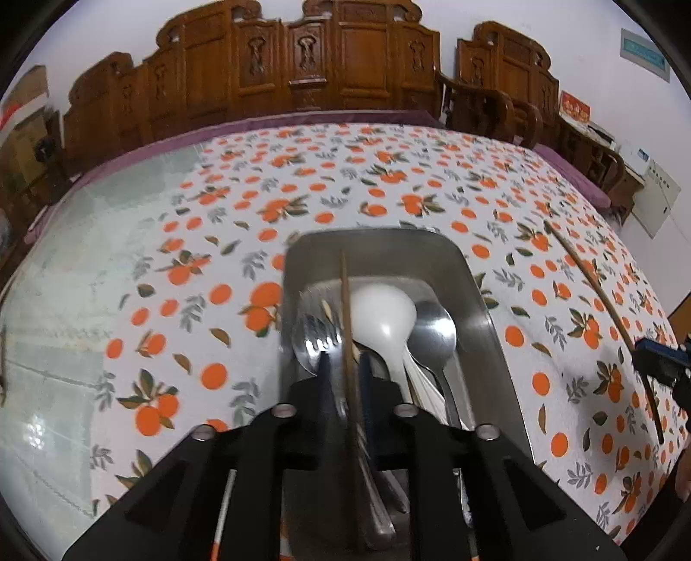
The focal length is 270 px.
Compute the depth of the white ladle in camera coordinates. (in inches) Number only. It may not be in the frame, in which case answer "absent".
=> 6.8
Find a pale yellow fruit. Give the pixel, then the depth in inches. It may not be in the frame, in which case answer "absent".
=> absent
Locate a steel spoon with one point. It may not be in the frame, in which case answer "absent".
=> (432, 332)
how far between the spot at (461, 445) and the spot at (198, 289)
(in inches) Number only.
=> 9.1
which one is more distant the spot at (329, 390) or the steel tray at (480, 298)
It may not be in the frame, in which case answer "absent".
=> steel tray at (480, 298)
Give a pixel on a brown chopstick, and its distance along the optical axis in inches. It may not be in the frame, in which case answer "absent".
=> (347, 319), 6.9 inches
